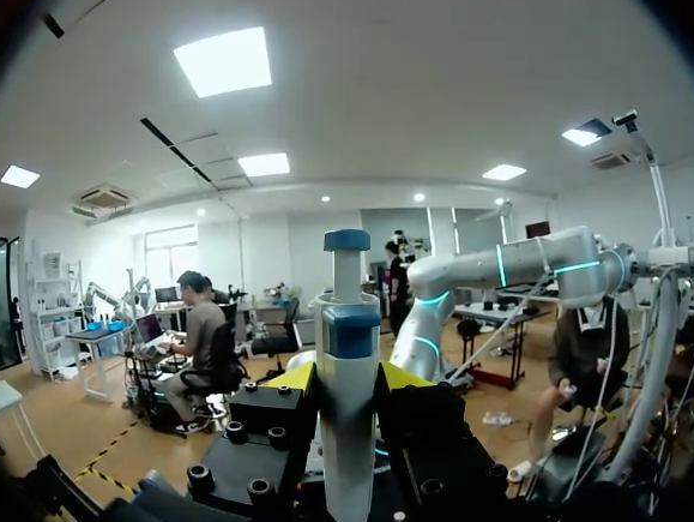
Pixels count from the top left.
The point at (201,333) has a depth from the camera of 5.0 feet.
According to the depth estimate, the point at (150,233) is 15.2 feet from the camera.
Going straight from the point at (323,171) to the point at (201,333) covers 9.0 feet.
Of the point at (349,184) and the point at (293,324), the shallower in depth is the point at (293,324).
